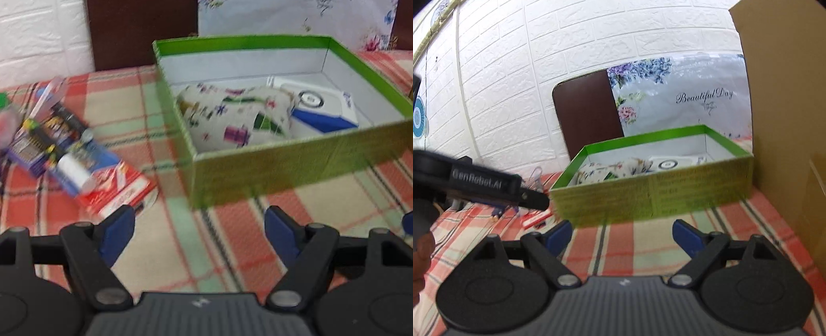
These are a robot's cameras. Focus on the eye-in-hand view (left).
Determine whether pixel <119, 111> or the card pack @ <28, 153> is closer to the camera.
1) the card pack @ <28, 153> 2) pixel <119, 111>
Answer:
1
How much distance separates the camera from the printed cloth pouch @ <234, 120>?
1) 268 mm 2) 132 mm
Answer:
1
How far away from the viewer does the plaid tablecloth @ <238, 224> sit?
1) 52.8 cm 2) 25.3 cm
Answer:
2
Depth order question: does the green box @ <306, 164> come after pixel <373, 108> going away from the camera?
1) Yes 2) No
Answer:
2
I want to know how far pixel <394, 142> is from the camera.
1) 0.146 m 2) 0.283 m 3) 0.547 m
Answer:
2
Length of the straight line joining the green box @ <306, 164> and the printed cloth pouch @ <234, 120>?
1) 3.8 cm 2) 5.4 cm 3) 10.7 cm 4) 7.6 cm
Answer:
4
